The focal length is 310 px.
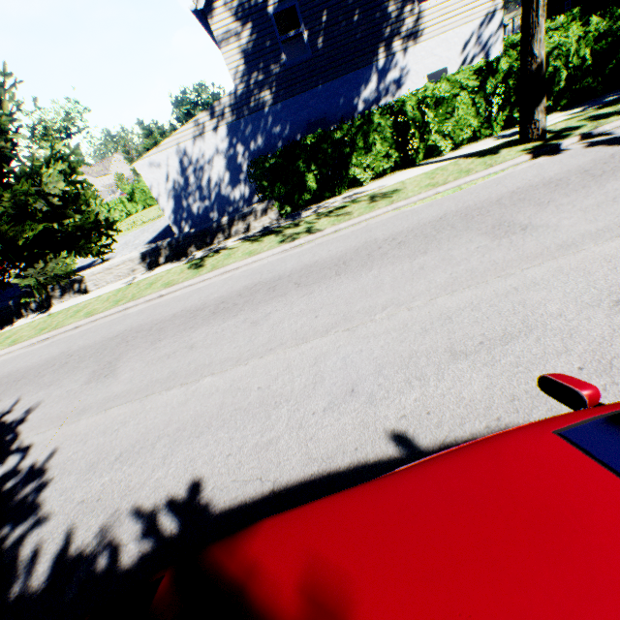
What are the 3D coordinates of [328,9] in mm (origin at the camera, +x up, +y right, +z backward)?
(10620, 667, -10945)

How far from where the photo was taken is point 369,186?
10633 millimetres

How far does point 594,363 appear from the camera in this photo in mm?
2908

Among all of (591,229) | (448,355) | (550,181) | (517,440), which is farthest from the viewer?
(550,181)

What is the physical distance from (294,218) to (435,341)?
7.80 m

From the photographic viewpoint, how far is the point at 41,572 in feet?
10.1

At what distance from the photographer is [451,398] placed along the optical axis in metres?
3.11

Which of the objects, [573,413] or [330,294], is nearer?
[573,413]

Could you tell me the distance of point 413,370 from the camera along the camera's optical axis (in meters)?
3.57

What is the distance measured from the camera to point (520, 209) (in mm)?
5848

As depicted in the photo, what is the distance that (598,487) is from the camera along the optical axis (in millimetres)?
931

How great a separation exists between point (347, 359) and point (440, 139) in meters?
9.71

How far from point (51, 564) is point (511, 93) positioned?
1514 cm

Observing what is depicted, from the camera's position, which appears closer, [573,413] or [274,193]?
[573,413]

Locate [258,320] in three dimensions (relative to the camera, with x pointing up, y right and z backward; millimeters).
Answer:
(-189, -965, -5770)

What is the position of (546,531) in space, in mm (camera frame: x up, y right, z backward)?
(-609, 652, -854)

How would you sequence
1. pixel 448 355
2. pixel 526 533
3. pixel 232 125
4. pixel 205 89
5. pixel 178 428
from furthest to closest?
pixel 205 89, pixel 232 125, pixel 178 428, pixel 448 355, pixel 526 533

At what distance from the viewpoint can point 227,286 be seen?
7.76m

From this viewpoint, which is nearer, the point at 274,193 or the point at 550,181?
the point at 550,181

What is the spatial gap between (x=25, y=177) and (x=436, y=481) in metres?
13.6

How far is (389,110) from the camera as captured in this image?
10.2 meters

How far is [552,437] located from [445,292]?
368 cm

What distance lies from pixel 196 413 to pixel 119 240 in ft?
73.6
